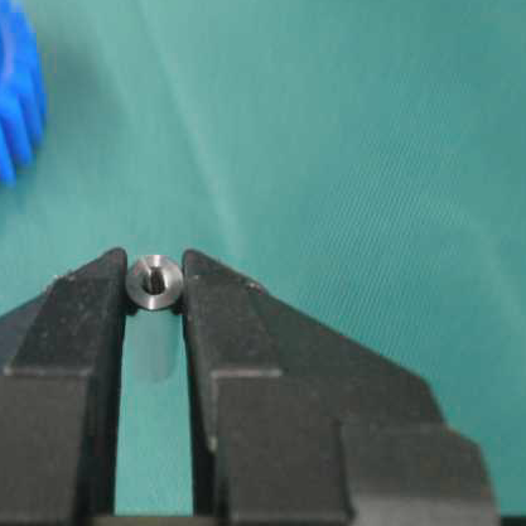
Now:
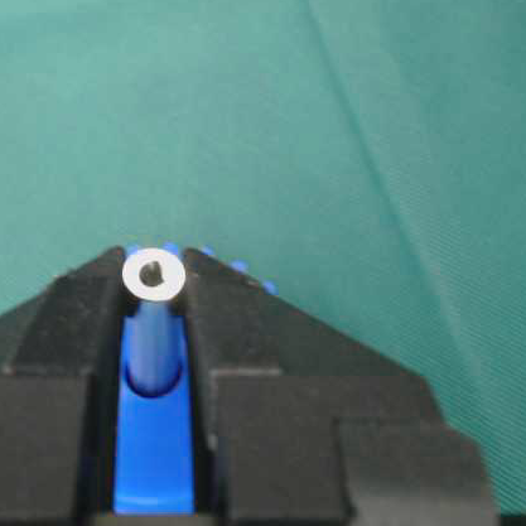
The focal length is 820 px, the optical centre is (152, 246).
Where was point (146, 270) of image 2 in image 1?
moved
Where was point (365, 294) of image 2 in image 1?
[95, 31]
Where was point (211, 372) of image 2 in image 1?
on the gripper
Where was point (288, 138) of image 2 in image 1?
out of view
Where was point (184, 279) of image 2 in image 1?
moved
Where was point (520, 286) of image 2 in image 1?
[213, 23]
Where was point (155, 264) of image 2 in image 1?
moved
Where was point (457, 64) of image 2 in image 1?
out of view
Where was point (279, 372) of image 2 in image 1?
on the gripper
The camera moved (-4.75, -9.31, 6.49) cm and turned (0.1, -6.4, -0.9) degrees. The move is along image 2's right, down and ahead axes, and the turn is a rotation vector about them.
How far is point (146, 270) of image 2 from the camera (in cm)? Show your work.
In image 1: it moved, so can't triangulate
Estimated depth ~ 14.0 cm
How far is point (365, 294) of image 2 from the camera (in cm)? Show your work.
In image 1: (95, 31)
Lens distortion: small
With the camera's turn undone = (95, 31) rotated by (-0.1, 6.4, 0.9) degrees = (190, 33)
Disparity in y = 33 - 294 = -261 px
Pixels from centre = 33 - 246 = -213 px
Depth = (focal length * move down - pixels from centre * move ahead) / disparity = (820 * (-9.31) - (-213) * 6.49) / (-261) = (-7634.2 - (-1382.37)) / (-261) = -6251.83 / (-261) = 24.0 cm
